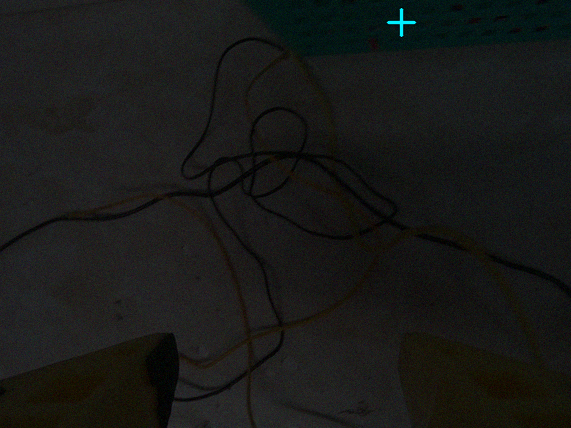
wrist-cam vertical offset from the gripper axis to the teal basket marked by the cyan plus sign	Up by 8.3 cm
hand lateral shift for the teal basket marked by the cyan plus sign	Right by 5.1 cm
